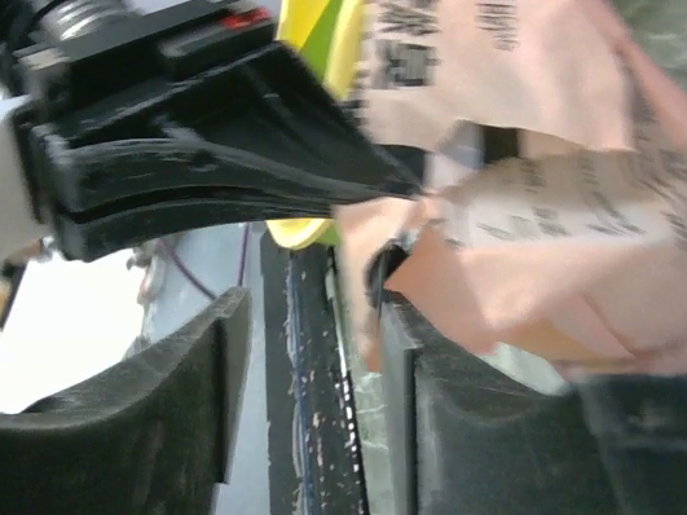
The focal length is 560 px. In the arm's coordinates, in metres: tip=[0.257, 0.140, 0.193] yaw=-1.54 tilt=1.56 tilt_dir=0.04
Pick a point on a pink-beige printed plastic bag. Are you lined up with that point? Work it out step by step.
Pink-beige printed plastic bag: at (567, 264)
Where the gripper would land if lowered straight down: (675, 448)
Gap right in the image ≈ 0.030 m (measured parallel to the ground, though from here the point appears left of the landing spot)
Gap up in the image ≈ 0.032 m
Image right, in the arm's axes = (cos(yaw), sin(yaw)) = (cos(-1.54), sin(-1.54)) = (0.031, -1.000)
Image up, in the arm's axes = (-sin(yaw), cos(yaw)) = (1.000, 0.031)
Move = gap right · image right + gap up · image up = 0.030 · (0.031, -1.000) + 0.032 · (1.000, 0.031) = (0.033, -0.029) m
Target = tip + move = (0.257, 0.140) + (0.033, -0.029) = (0.290, 0.111) m
Length of the move = √(0.033² + (-0.029)²) = 0.044 m
Lined up (within 0.02 m)? 0.044 ≥ 0.02, so no
